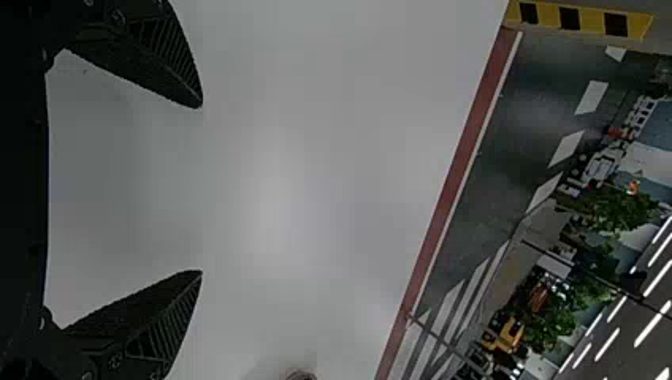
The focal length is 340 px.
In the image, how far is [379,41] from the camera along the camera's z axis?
0.307 m

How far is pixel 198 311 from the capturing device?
0.291 metres

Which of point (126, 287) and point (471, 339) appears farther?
point (471, 339)

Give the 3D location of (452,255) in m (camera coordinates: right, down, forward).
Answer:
(1.340, 0.775, 3.952)

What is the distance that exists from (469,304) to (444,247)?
310.3cm

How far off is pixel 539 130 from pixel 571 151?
11.328 ft

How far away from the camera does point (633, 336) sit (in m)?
7.085

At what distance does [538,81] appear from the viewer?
341.4 centimetres

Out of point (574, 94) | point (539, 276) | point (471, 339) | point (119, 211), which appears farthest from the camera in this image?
point (539, 276)

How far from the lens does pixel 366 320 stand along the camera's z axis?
0.579 metres

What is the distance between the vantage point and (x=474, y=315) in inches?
270.71

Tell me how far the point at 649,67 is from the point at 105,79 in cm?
1328.3

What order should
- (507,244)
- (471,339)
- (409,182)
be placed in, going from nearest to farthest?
1. (409,182)
2. (507,244)
3. (471,339)

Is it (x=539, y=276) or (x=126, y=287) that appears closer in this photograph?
(x=126, y=287)

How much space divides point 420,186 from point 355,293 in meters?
0.183

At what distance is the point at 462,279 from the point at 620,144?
8777 mm

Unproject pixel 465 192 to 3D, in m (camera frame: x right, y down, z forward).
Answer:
(1.240, 0.036, 3.298)

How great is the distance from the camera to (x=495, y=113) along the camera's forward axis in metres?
2.956

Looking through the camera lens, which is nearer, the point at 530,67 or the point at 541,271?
the point at 530,67

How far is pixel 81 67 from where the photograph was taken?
168mm

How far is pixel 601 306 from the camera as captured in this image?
10.444 meters

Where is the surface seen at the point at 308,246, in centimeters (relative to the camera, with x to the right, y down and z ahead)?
(-3.0, 6.1, 36.6)

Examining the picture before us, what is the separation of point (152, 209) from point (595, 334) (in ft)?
43.798
